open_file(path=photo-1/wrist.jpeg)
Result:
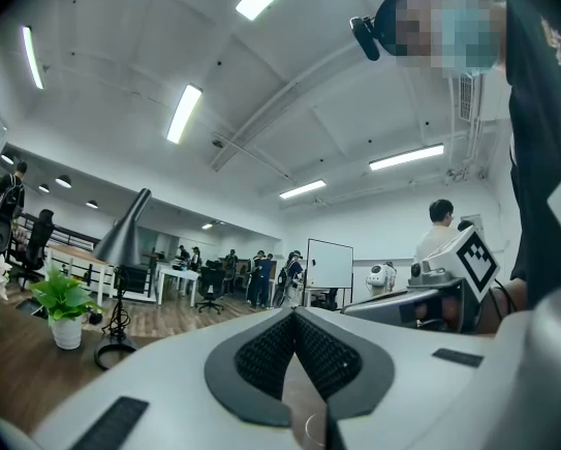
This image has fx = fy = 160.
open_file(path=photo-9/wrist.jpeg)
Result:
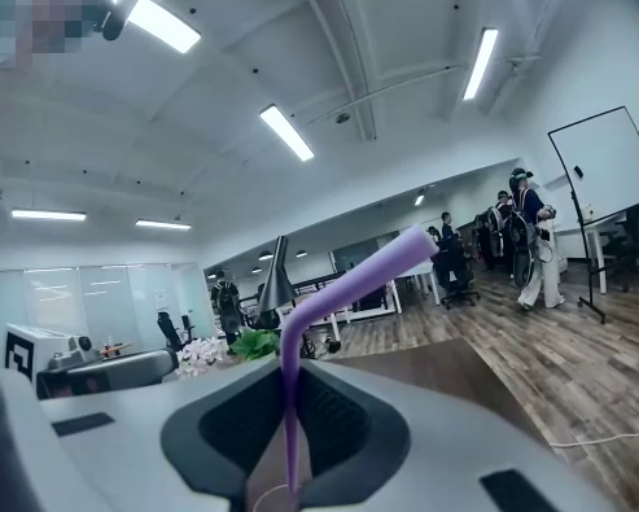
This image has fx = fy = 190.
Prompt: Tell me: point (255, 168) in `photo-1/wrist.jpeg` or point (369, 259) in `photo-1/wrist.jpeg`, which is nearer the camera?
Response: point (369, 259) in `photo-1/wrist.jpeg`

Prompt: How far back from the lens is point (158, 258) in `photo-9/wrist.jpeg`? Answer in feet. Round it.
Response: 13

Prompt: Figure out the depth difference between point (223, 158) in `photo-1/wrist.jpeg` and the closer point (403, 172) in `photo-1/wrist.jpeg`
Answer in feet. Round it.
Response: 3

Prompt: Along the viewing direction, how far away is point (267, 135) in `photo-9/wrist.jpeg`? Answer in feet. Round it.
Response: 10

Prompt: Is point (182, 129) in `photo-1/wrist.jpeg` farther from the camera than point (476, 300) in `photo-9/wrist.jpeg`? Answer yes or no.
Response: no

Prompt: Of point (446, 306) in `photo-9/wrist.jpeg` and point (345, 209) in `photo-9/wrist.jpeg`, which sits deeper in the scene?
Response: point (345, 209) in `photo-9/wrist.jpeg`

